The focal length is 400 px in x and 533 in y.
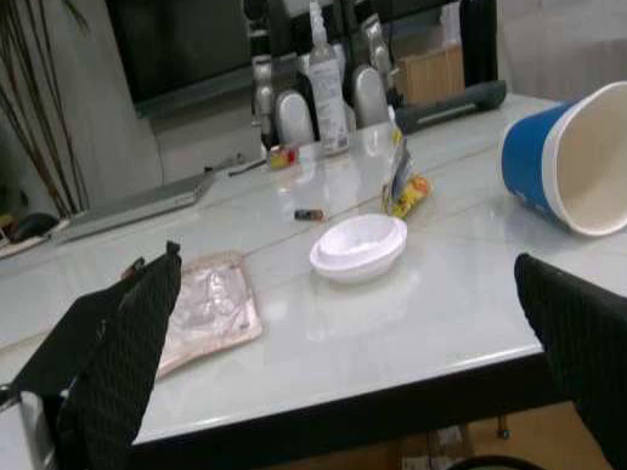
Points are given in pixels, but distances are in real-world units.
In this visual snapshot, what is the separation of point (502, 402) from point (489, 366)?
28 mm

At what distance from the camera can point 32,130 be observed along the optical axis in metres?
2.393

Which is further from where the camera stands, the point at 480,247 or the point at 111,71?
the point at 111,71

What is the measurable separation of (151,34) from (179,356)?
238.7 centimetres

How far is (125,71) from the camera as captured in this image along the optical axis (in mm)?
2377

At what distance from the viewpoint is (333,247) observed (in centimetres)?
37.9

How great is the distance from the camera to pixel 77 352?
0.251ft

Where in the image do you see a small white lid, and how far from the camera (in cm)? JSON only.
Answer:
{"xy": [360, 247], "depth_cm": 37.6}

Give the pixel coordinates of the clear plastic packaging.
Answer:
(203, 311)

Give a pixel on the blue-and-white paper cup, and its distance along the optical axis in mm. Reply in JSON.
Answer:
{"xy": [583, 154], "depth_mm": 319}

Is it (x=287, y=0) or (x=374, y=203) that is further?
(x=287, y=0)

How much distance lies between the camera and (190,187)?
794 mm

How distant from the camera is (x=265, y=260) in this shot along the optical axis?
438 millimetres

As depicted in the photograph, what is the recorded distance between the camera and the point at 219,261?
1.493 feet

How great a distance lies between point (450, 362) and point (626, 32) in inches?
58.08

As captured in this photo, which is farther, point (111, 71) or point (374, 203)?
point (111, 71)

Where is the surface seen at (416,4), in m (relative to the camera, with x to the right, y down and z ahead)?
(0.584, -0.983, 2.288)

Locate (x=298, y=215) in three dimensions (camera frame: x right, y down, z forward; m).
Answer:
(-0.020, -0.018, 0.521)

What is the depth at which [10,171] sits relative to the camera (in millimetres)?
2635

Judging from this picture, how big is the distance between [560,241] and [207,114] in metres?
2.481
